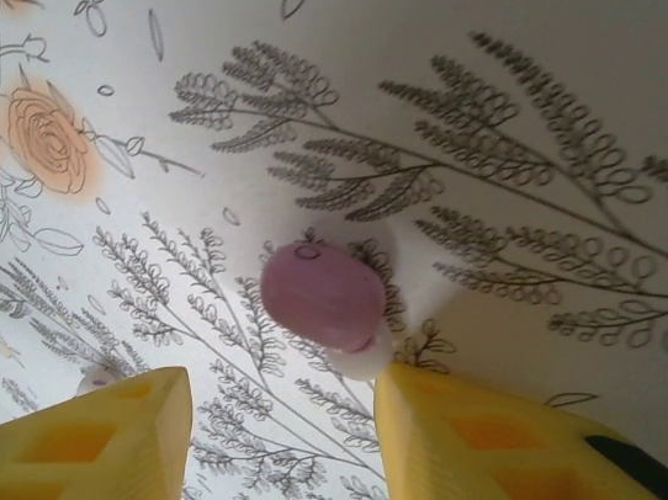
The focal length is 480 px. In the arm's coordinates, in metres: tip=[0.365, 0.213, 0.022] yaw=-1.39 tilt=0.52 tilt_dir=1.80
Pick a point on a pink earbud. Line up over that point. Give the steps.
Pink earbud: pixel (321, 293)
Spot straight below the gripper: (307, 352)
Gap right in the picture ≈ 0.006 m
Gap up in the picture ≈ 0.024 m
Picture right, in the arm's axes = (cos(yaw), sin(yaw)) = (cos(-1.39), sin(-1.39)) = (0.180, -0.984)
Picture up, in the arm's axes = (-sin(yaw), cos(yaw)) = (0.984, 0.180)
Move = gap right * picture right + gap up * picture up = 0.006 * (0.180, -0.984) + 0.024 * (0.984, 0.180) = (0.025, -0.002) m
Target = tip + move = (0.365, 0.213) + (0.025, -0.002) = (0.390, 0.211) m
Length of the move = sqrt(0.025^2 + (-0.002)^2) = 0.025 m
Lined up to begin with (within 0.02 m)? 0.025 >= 0.02, so no
